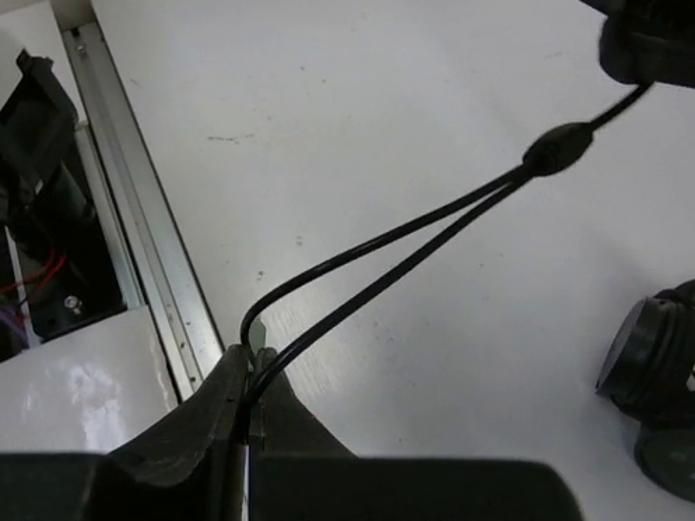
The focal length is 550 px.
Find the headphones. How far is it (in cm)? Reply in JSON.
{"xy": [655, 352], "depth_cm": 29.7}
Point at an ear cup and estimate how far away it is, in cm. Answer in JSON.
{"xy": [673, 440], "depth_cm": 29.6}
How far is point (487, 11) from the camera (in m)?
0.523
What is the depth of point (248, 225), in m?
0.438
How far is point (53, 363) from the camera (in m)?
0.392
